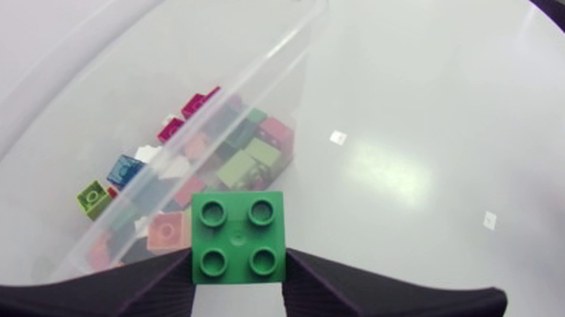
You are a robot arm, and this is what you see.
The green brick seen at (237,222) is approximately 31 mm in width.
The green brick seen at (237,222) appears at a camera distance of 103 mm.
